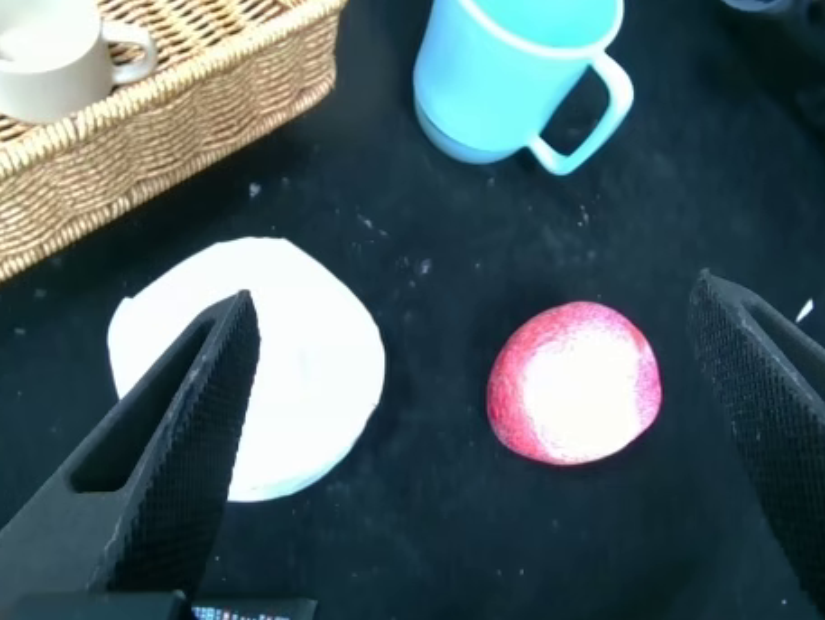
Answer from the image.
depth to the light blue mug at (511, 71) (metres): 0.240
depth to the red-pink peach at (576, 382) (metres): 0.225
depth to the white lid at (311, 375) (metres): 0.231
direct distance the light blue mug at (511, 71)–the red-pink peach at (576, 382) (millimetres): 130
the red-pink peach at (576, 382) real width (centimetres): 7.3
